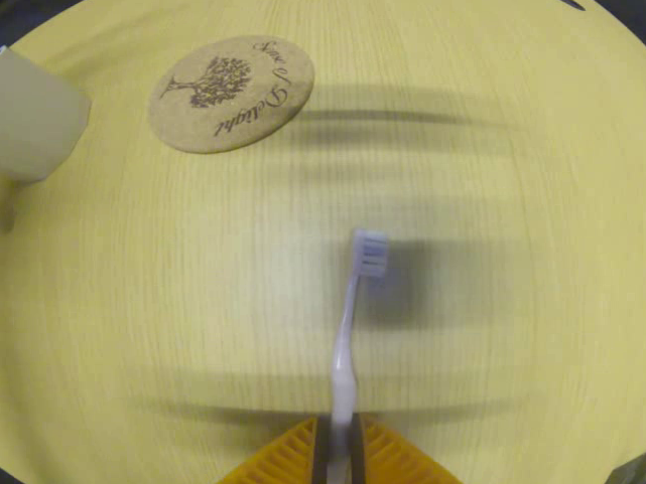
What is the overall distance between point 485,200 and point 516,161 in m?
0.036

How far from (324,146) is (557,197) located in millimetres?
131

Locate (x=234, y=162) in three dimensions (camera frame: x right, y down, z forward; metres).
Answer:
(-0.044, -0.046, 0.155)

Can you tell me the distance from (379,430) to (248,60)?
0.230m

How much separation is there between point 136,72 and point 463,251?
0.804 feet

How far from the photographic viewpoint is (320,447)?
0.101 m

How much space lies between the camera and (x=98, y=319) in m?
0.144

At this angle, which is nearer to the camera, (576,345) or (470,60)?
(576,345)

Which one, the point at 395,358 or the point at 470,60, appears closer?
the point at 395,358

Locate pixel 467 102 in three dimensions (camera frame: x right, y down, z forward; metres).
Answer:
(0.079, -0.094, 0.156)

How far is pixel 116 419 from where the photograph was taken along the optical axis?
134 millimetres

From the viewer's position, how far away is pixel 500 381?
0.132 meters

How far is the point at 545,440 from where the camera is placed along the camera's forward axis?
122 mm

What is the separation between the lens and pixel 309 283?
5.69 inches

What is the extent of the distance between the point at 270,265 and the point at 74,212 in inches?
5.24

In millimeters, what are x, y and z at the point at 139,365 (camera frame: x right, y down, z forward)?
(-99, 70, 140)

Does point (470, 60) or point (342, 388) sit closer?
point (342, 388)

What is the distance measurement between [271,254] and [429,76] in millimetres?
145

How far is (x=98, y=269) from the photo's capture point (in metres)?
0.148

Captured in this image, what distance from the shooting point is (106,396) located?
137 millimetres

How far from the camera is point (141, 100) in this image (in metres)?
0.164
